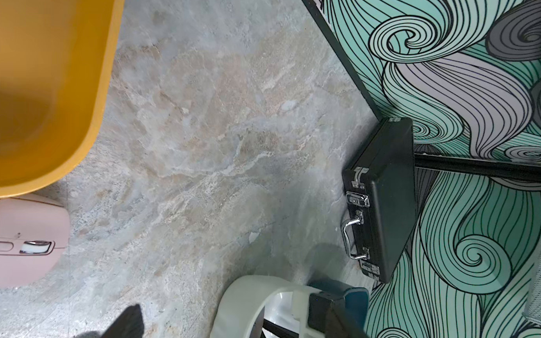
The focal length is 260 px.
- Which one is less deep in the scene, the surface at [143, 56] or the surface at [376, 123]? Reply in plain English.
- Comparing how far the surface at [143, 56] and the surface at [376, 123] are from the camera, the nearer is the surface at [143, 56].
- Need depth of the surface at [240, 11] from the camera. Give it in cm. Reply in plain English.
- Measured from the camera, the surface at [240, 11] is 28.9 centimetres away.
- Estimate depth: the surface at [201, 70]. Give it in cm. Reply in plain English.
- The picture puts the surface at [201, 70] at a depth of 26.2 centimetres.
- If you stretched a string from the surface at [201, 70] straight to the surface at [240, 11], how long would it be (cm)? Reply in plain English.
- The surface at [201, 70] and the surface at [240, 11] sit about 8.4 centimetres from each other.
- what is distance of the surface at [365, 135] to the camera
Give it in cm. Reply in plain English.
- The distance from the camera to the surface at [365, 135] is 58.7 centimetres.
- Tell me which of the surface at [56, 102] and the surface at [74, 232] is more distant from the lens. Reply in plain English.
- Between the surface at [56, 102] and the surface at [74, 232], the object deeper in the scene is the surface at [74, 232].
- Find the distance between the surface at [143, 56] and the surface at [376, 123]. Give it in cm. Reply in plain English.
- The distance separating the surface at [143, 56] and the surface at [376, 123] is roughly 53.1 centimetres.
